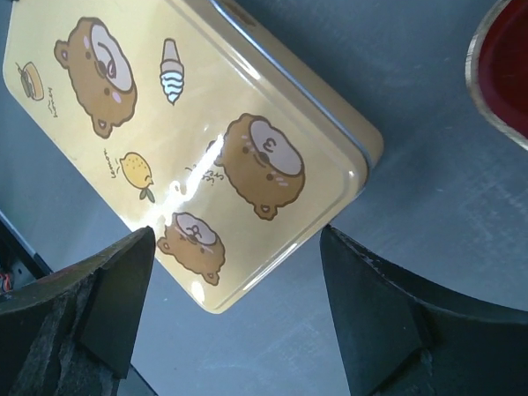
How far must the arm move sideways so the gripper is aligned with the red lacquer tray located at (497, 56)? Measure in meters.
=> It comes to 0.101 m right.
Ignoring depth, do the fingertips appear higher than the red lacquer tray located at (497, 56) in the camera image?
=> No.
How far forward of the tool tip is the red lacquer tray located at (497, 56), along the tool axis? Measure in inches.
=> Looks like 1.7 in.
